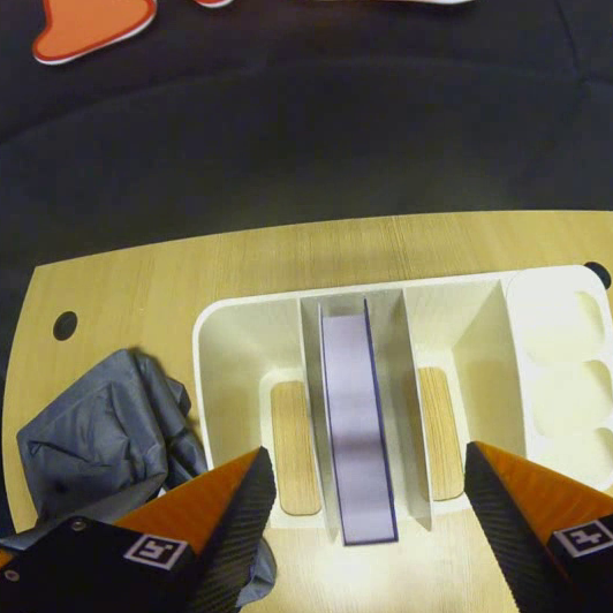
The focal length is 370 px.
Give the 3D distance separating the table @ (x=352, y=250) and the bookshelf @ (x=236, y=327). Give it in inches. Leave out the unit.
10.2
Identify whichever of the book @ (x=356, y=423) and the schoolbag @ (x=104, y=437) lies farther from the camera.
schoolbag
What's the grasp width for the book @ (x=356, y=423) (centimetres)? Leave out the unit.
3.1
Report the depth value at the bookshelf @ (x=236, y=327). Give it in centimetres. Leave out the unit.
31.3
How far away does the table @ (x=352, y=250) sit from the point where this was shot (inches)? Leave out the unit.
20.7
